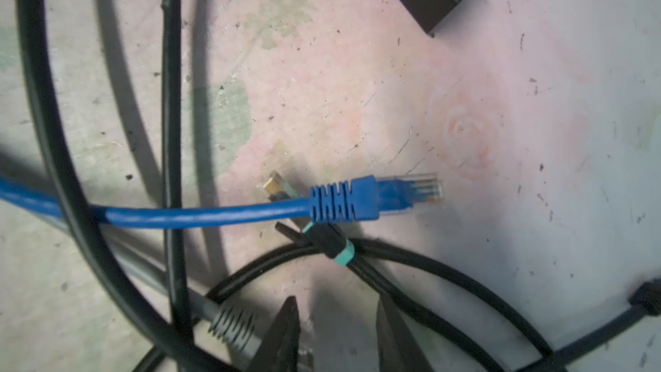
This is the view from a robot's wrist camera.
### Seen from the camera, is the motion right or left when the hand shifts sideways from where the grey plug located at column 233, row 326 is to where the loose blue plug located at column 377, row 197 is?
Right

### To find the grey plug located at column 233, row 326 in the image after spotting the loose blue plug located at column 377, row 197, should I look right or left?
Left

